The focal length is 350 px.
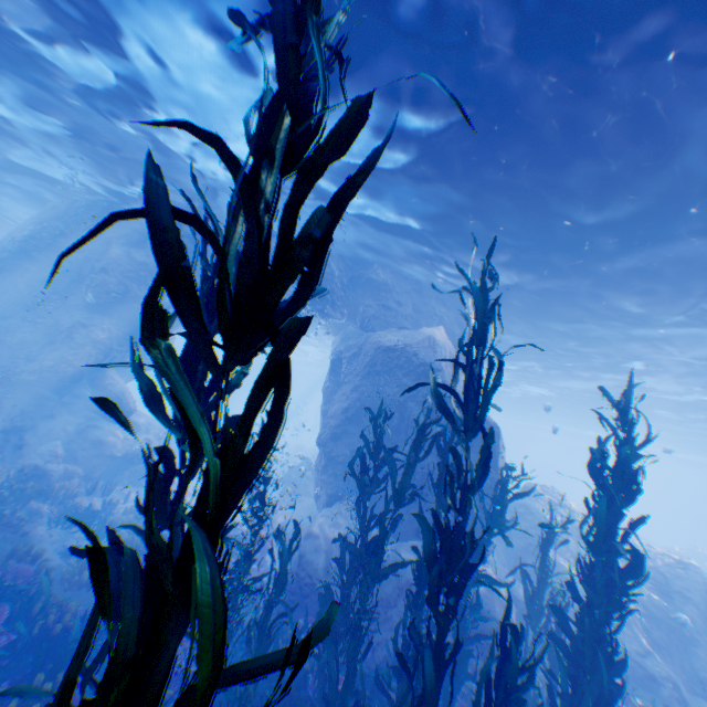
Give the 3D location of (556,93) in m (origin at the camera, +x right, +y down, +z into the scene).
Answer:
(3.67, -4.71, 6.40)

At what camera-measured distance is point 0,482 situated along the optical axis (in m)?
12.0

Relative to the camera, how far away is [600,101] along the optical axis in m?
6.33

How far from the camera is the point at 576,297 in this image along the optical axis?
43.9 feet

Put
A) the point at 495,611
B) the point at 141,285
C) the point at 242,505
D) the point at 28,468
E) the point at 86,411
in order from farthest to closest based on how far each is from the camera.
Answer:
the point at 242,505
the point at 86,411
the point at 141,285
the point at 28,468
the point at 495,611

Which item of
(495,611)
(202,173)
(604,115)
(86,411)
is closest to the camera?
(604,115)

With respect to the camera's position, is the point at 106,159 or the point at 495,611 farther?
the point at 106,159

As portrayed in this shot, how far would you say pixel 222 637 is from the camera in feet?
3.51

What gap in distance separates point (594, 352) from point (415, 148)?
15.7 meters

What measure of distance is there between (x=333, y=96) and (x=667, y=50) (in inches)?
228

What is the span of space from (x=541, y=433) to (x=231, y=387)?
243 ft

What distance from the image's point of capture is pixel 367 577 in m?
5.45

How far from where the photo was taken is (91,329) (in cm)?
1631

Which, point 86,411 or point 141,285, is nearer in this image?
point 141,285

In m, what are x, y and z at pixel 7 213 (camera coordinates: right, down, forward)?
(-21.63, -8.73, 22.08)

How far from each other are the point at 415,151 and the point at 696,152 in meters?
5.48

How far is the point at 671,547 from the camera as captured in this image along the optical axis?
1262 inches

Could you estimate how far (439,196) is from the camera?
9.91 meters

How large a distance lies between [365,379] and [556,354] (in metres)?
13.0

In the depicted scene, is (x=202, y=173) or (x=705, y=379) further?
(x=705, y=379)

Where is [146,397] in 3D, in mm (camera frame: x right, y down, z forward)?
(-1607, 338, 2742)

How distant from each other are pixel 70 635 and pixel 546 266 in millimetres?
16048

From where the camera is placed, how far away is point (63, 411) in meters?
16.2
